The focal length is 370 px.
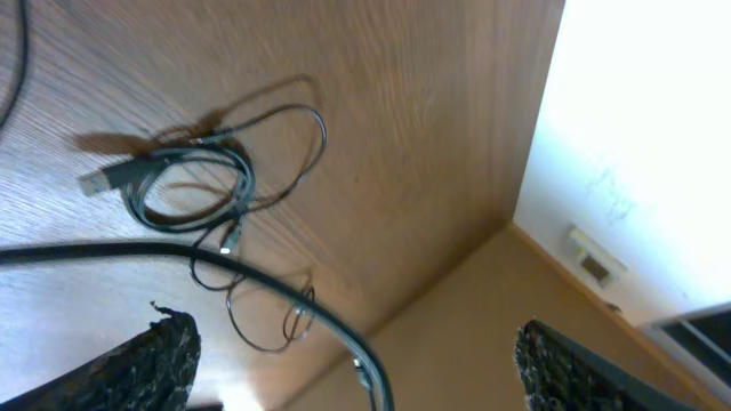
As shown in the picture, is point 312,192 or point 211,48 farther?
point 312,192

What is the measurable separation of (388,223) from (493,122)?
0.205m

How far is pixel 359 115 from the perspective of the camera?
0.344 meters

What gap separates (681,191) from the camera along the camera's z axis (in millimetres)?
464

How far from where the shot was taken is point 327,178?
381 mm

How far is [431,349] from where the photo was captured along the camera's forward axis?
3.088ft

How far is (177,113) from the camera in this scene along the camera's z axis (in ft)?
0.781

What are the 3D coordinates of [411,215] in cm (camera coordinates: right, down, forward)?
(7.0, 1.4, 57.1)

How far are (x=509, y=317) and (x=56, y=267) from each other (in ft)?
3.005

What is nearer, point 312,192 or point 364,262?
point 312,192

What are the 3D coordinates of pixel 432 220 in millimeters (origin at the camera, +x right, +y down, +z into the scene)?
(114, 26, 641)

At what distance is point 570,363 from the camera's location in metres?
0.076

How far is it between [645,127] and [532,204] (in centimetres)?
41.4

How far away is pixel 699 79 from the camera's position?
0.355 m

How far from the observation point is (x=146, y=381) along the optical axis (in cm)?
7.3

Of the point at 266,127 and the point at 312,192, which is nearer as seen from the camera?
the point at 266,127

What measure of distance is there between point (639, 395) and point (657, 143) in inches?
19.87

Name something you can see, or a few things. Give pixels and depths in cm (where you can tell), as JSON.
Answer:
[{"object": "thin cable", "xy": [138, 251]}, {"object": "flat plug", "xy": [109, 179], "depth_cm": 22.2}]
